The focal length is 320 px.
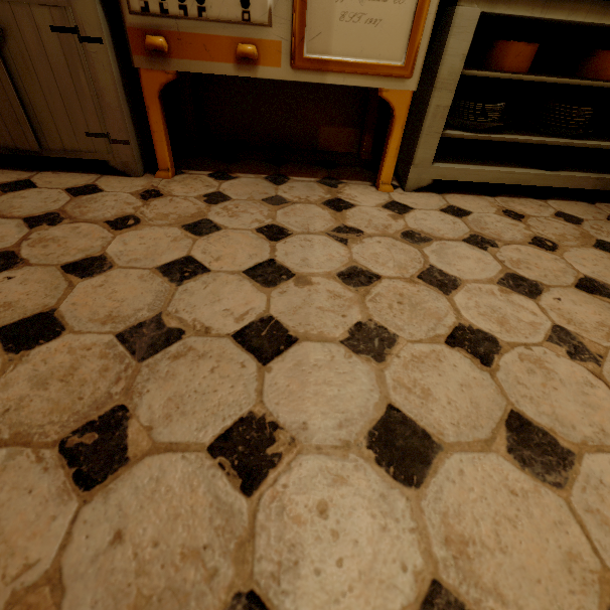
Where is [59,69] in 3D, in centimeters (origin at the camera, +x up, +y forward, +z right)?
(92, 125, -96)

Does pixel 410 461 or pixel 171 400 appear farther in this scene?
pixel 171 400

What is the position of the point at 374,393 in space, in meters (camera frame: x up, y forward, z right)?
(-0.20, 0.73, 0.16)

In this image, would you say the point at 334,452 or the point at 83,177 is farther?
the point at 83,177

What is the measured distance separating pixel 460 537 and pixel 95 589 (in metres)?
0.55

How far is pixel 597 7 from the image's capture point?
1.21 m

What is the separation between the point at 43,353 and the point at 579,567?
1.09 meters

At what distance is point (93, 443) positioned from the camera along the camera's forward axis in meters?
0.59

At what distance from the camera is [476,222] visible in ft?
4.72

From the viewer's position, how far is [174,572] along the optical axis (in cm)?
47

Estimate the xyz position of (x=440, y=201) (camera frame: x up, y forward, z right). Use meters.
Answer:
(0.51, 1.59, 0.67)

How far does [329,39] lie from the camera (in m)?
1.23

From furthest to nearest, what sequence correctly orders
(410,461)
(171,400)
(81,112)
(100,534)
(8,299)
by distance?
(81,112)
(8,299)
(171,400)
(410,461)
(100,534)

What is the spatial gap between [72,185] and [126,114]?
15.5 inches

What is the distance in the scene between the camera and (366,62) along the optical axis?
4.20ft

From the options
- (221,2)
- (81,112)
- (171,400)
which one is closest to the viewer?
(171,400)

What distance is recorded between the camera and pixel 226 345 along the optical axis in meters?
0.79

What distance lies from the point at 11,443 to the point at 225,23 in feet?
4.81

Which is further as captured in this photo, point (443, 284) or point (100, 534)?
point (443, 284)

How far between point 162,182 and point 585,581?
180cm

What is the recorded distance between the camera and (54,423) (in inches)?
24.2

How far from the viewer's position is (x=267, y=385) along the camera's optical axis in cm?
72

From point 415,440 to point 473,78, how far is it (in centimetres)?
204
